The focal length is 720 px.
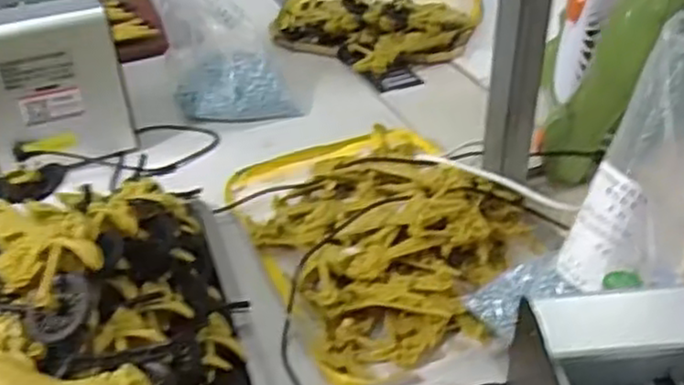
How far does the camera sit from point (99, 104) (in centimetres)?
67.1

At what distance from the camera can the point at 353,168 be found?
23.98 inches

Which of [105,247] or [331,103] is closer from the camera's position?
[105,247]

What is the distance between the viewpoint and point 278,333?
51.6 cm

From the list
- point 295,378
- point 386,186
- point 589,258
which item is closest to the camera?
point 589,258

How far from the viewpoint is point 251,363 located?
47.3cm

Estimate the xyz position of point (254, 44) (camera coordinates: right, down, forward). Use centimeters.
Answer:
(-9.2, -15.6, 76.7)

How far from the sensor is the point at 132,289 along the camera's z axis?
43.8 centimetres

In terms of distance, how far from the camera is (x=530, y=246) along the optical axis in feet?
1.85

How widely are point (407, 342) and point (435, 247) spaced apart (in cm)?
8.3

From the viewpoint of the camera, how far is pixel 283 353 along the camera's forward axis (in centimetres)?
50.2

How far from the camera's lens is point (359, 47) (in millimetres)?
811

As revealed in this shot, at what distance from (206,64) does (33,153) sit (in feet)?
0.60

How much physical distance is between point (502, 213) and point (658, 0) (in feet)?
0.65

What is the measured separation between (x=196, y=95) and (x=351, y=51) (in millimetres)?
185

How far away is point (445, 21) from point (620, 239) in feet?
1.48

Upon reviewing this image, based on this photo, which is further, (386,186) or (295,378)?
(386,186)

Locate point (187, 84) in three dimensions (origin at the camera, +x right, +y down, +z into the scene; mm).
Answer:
(-158, -110, 746)

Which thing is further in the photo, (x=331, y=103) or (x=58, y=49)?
(x=331, y=103)

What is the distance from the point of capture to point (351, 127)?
0.72m

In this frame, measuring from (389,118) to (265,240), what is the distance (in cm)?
22.0

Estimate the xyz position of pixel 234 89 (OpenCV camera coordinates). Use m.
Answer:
(-0.107, -0.103, 0.730)

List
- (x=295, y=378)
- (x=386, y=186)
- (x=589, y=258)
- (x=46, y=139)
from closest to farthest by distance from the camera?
(x=589, y=258) → (x=295, y=378) → (x=386, y=186) → (x=46, y=139)
